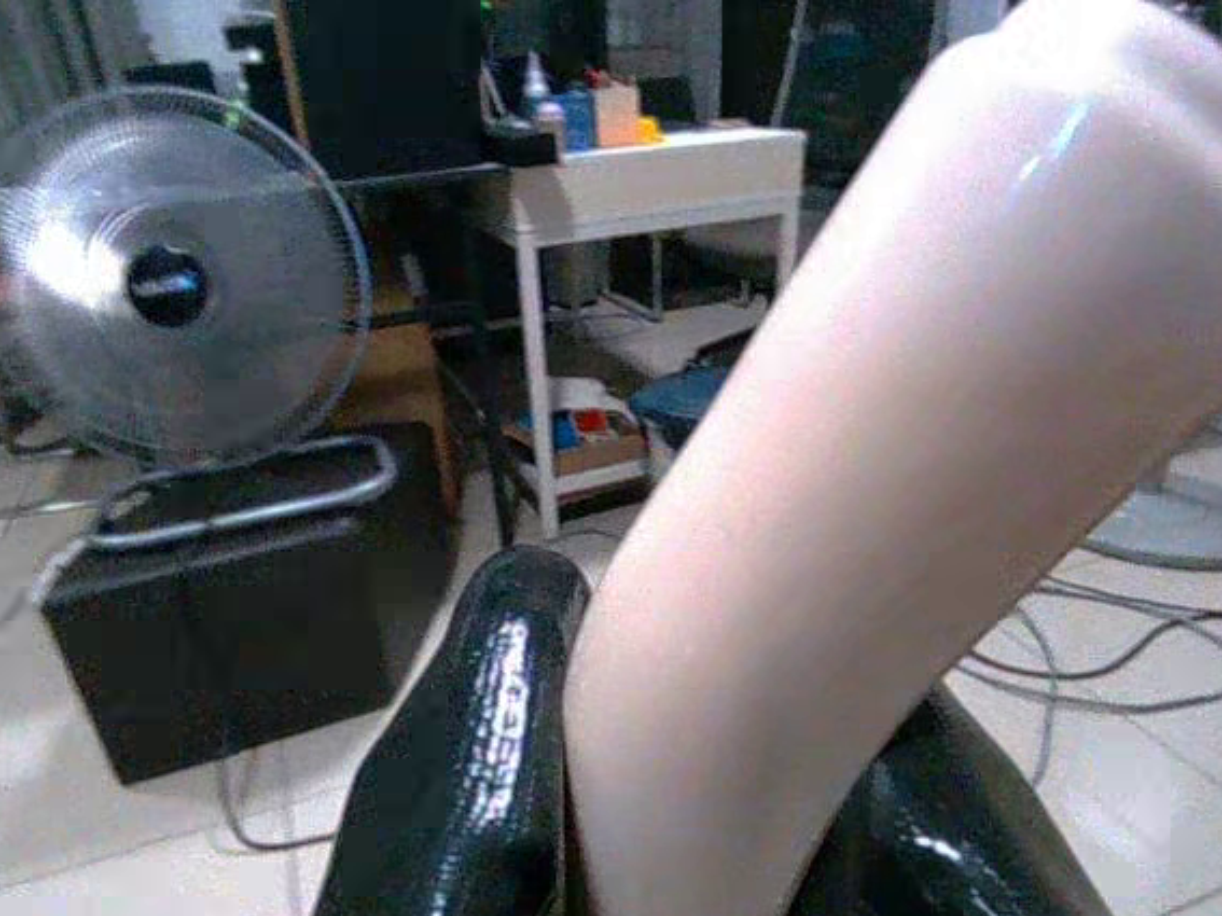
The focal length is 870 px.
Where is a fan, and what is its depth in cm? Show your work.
Location: (184, 248)
Opposite edges: (160, 89), (212, 525)
Apparent span = sqrt((212 - 160)^2 + (525 - 89)^2) = 439 px
Actual span: about 49.1 cm
Depth = focal length * actual span / apparent span = 870 * 49.1 / 439 = 97.3 cm
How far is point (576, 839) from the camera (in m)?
0.066
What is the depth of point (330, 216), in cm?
100.0
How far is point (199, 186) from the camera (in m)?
0.967
